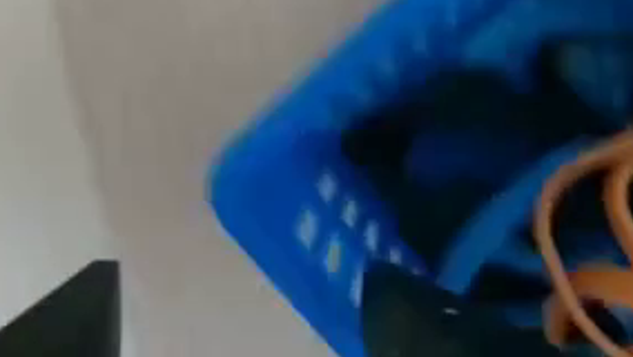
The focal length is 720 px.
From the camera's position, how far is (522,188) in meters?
0.148

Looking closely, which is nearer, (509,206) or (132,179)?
(509,206)

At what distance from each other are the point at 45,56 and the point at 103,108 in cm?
1.9

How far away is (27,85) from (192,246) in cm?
5.7

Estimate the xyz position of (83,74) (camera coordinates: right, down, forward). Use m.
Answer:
(-0.056, -0.025, 0.168)

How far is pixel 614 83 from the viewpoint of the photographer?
0.497 ft

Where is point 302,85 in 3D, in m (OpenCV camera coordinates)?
(-0.004, -0.020, 0.159)

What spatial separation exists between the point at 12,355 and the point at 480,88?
0.112 m

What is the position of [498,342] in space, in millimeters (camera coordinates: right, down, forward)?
(19, 18, 83)

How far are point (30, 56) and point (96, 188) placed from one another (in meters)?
0.036

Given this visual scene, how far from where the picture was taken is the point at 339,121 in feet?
0.514

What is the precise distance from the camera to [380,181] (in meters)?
0.157

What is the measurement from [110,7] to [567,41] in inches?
3.86

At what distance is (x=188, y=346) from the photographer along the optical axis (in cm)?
18.1

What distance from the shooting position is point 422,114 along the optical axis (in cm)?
15.6

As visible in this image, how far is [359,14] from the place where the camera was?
0.163 meters

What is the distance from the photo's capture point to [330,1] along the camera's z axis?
6.40 inches

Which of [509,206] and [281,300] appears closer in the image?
[509,206]

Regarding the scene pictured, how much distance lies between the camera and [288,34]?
16.5 centimetres

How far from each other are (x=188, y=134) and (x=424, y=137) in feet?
0.177
